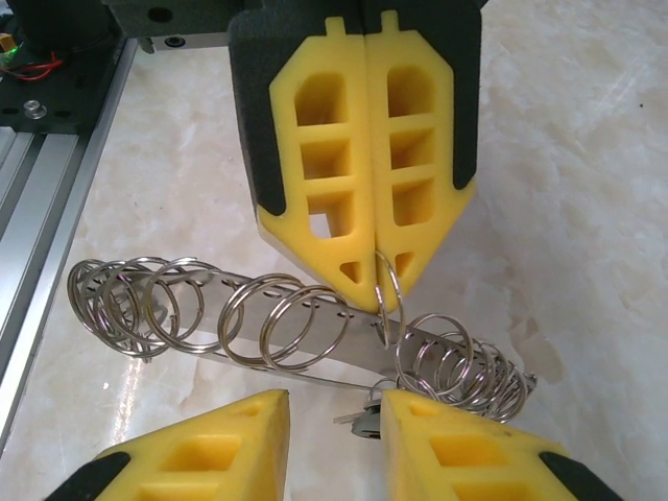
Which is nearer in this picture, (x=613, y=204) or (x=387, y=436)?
(x=387, y=436)

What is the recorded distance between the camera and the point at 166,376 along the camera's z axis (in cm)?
21.4

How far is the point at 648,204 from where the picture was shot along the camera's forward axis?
30.8 centimetres

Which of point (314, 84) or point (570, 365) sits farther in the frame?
point (570, 365)

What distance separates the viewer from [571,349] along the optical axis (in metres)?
0.243

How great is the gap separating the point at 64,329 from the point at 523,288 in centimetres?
27.1

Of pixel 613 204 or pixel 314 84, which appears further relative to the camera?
pixel 613 204

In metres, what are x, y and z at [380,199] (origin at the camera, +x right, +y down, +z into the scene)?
(0.010, -0.013, 0.093)

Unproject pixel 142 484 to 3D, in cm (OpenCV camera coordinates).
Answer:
(-2.7, 3.2, 5.7)

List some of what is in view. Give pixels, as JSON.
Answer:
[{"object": "fringed grey metal keyring", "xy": [271, 329]}]

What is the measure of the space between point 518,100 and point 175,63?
29.3 centimetres

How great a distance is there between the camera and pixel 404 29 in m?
0.084

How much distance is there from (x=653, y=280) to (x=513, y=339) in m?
0.118

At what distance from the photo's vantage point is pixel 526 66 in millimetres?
382

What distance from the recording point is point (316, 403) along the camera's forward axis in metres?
0.215

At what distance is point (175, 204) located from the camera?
0.268m

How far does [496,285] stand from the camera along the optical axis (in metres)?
0.260

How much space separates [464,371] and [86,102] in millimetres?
311
